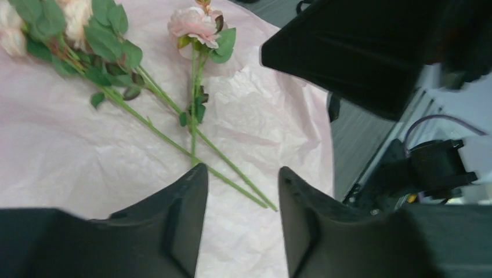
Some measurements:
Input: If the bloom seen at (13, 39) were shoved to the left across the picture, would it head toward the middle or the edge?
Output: the edge
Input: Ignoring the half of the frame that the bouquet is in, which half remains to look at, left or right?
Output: right
